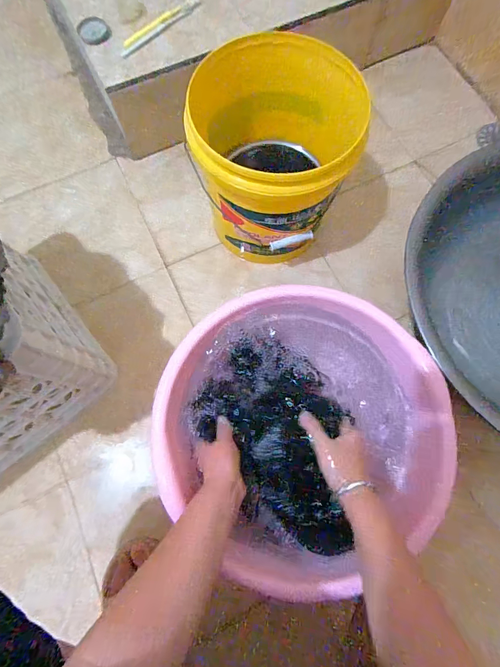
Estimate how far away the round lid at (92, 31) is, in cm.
62.7
